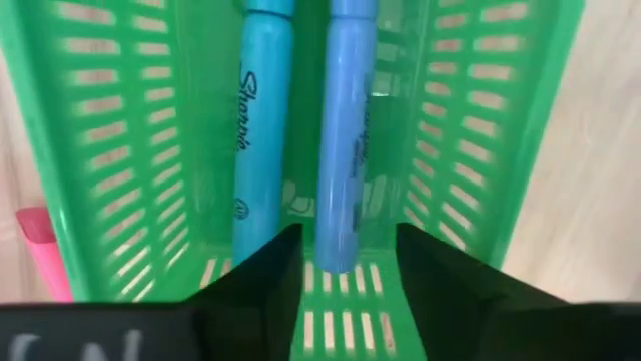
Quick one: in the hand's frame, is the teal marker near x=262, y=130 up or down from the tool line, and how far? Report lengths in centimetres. It's 3.6 centimetres up.
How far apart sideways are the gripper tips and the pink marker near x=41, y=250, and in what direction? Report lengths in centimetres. 13.1 centimetres to the left or so.
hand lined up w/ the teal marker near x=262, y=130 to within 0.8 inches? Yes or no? no
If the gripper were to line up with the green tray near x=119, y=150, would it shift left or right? Going by the photo, left.
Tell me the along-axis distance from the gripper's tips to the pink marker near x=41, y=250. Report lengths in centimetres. Close to 2.3 centimetres.
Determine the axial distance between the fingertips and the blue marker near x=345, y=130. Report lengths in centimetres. 0.7 centimetres in the pointing direction.
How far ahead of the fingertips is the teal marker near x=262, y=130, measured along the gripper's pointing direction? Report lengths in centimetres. 0.5 centimetres ahead.
